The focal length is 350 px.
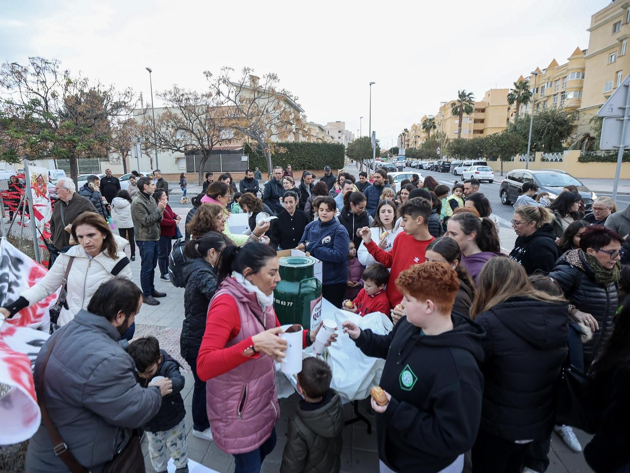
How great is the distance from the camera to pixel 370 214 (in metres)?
7.95

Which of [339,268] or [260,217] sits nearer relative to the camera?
[339,268]

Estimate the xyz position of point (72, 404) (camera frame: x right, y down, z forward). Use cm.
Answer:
(-112, 77, 157)

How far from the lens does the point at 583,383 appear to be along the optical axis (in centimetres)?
190

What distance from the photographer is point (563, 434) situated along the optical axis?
322 centimetres

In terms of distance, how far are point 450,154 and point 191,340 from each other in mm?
58803

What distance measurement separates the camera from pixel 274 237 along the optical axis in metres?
5.55

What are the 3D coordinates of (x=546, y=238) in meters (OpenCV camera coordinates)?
(2.36, 0.02, 3.72)

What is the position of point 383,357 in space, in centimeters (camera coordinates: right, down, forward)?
(44, 79, 232)

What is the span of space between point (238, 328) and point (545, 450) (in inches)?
88.8

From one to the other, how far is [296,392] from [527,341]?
195cm

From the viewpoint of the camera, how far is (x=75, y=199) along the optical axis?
4.77 m

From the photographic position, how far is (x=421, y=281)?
174 centimetres

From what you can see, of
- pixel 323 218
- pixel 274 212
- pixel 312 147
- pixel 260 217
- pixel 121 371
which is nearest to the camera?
pixel 121 371

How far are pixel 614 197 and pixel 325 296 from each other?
5.21 meters

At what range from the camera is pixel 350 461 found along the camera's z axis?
2853mm

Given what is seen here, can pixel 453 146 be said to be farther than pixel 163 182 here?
Yes

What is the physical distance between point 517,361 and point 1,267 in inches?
143

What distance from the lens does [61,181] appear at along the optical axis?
15.2 ft

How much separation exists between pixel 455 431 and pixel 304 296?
4.68 ft

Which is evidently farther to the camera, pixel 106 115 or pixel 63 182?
pixel 106 115

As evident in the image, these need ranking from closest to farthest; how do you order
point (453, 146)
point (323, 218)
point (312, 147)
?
point (323, 218)
point (312, 147)
point (453, 146)

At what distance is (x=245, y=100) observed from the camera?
25.1 metres
